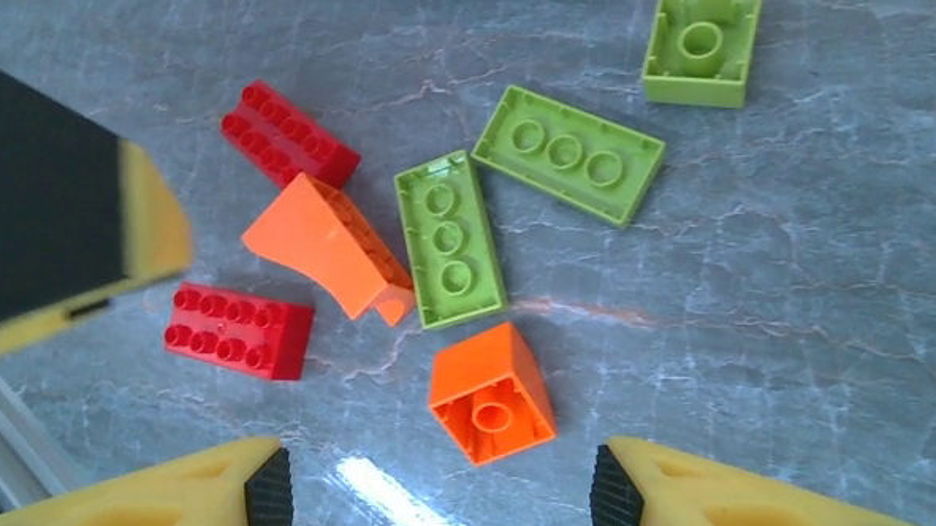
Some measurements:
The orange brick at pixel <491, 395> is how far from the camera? 205 mm
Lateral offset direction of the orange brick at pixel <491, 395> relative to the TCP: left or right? Right
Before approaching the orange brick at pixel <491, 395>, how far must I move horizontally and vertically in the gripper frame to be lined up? 17 mm right; 65 mm down
